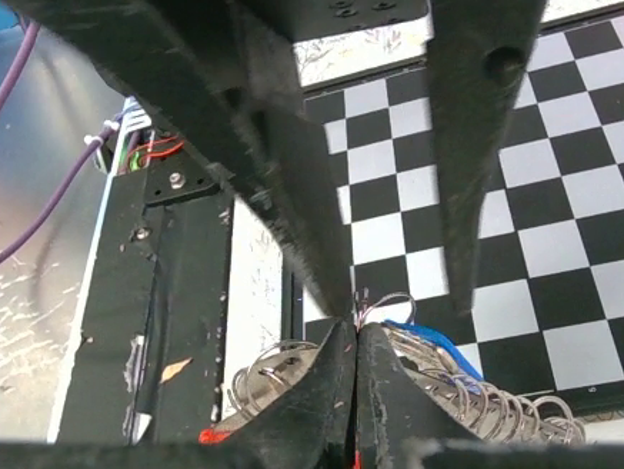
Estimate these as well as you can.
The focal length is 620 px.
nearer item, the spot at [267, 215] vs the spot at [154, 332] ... The spot at [267, 215].
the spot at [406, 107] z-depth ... 48 centimetres.
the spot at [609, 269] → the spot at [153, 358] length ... 31 centimetres.
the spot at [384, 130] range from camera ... 47 centimetres.
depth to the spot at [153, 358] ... 45 centimetres.
